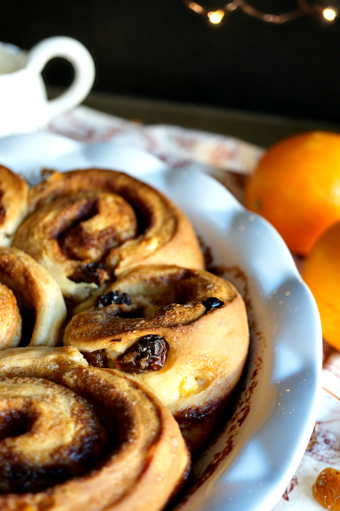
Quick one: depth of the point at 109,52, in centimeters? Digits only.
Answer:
54.7
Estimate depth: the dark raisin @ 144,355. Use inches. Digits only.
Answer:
10.2
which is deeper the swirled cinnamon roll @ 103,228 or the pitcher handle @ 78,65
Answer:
pitcher handle
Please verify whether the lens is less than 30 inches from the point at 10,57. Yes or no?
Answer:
Yes.
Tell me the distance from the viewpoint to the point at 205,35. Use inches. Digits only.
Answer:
20.8
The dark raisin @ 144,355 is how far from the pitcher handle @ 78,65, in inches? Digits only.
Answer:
8.5
